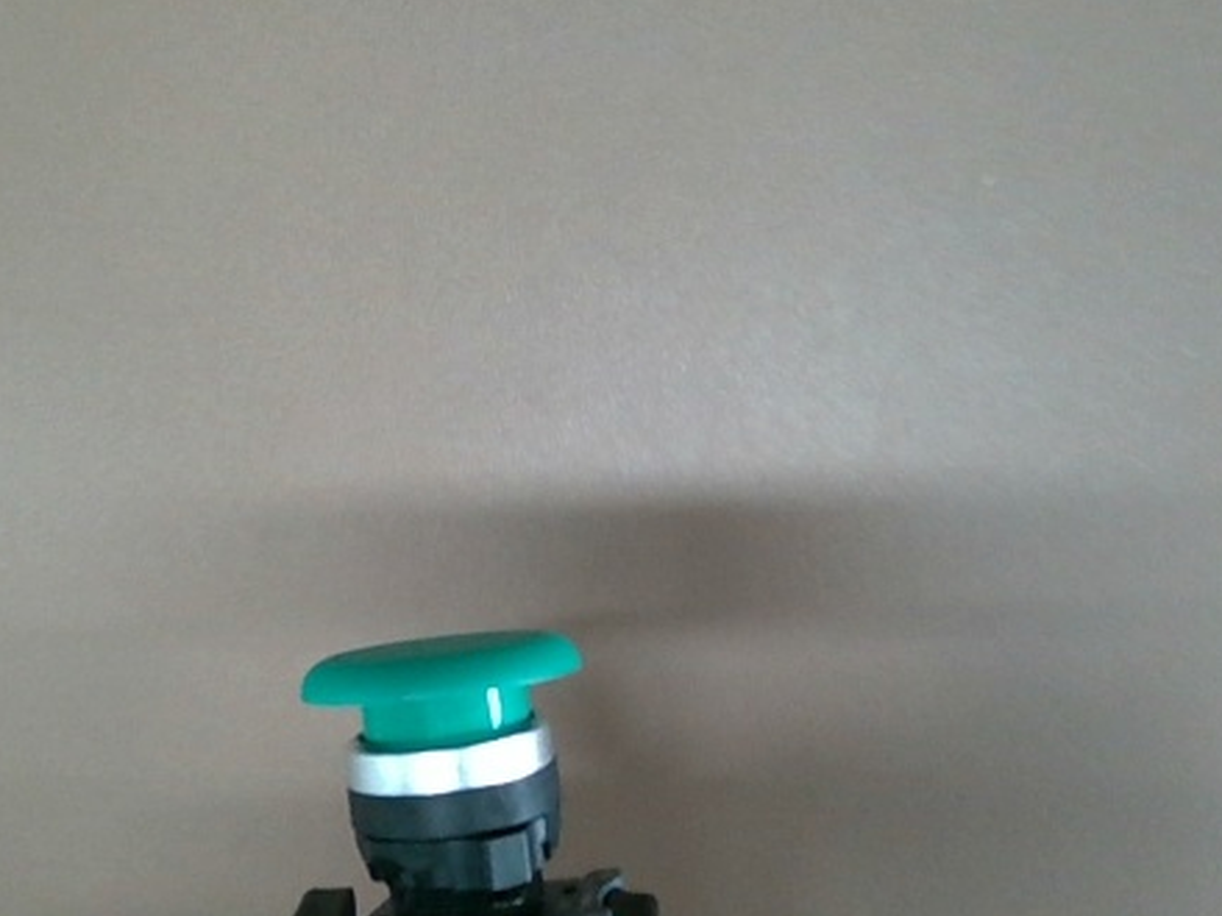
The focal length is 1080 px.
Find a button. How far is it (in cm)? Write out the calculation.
Position in the image: (449, 691)
Edge pixels: (437, 639), (448, 745)
Size in the image = √((448 − 437)² + (745 − 639)²) = 107 px
Real size ≈ 1.5 cm
Distance from the camera = focal length × real size ÷ size in the image = 1080 × 1.5 ÷ 107 = 15.1 cm
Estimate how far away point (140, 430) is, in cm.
25.7
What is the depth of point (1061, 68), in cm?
22.1
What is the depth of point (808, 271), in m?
0.232
